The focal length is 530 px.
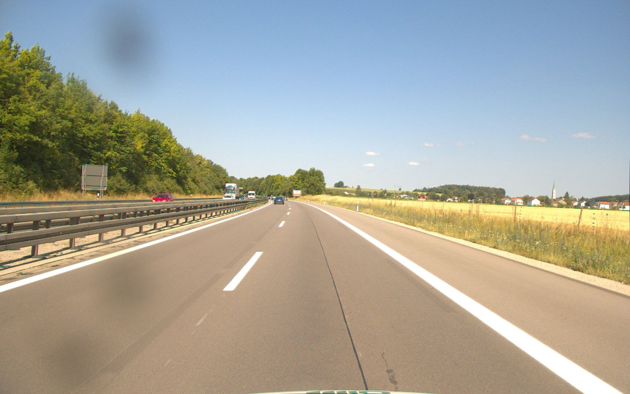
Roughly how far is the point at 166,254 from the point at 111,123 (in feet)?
232

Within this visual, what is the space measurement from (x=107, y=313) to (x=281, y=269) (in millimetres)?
4535

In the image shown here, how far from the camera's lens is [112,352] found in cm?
512

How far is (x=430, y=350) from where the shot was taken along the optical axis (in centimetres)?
525

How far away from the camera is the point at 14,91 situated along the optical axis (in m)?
47.5

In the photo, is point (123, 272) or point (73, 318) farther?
point (123, 272)

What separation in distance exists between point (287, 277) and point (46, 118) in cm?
4986

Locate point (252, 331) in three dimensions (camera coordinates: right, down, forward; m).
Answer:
(-0.77, 1.47, 5.98)

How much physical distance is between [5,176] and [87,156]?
26.2 m

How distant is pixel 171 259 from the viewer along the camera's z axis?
12514mm

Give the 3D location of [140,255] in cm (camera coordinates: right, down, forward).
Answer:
(-448, 146, 1319)

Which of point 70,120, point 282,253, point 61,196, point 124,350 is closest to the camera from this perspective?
point 124,350

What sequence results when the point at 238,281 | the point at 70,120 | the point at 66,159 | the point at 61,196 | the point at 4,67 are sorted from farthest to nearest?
the point at 70,120 > the point at 66,159 > the point at 61,196 > the point at 4,67 > the point at 238,281

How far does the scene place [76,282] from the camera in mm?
9041

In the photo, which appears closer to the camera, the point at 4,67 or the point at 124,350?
the point at 124,350

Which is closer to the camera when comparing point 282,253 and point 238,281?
point 238,281

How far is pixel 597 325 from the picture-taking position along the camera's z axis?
6.33 m

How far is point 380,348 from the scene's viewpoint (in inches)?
210

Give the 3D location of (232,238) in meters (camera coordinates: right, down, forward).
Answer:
(-3.13, 1.50, 18.88)

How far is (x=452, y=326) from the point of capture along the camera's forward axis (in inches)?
242

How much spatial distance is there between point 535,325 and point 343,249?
9000 mm

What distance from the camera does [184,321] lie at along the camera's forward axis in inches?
256

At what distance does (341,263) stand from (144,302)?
549 cm
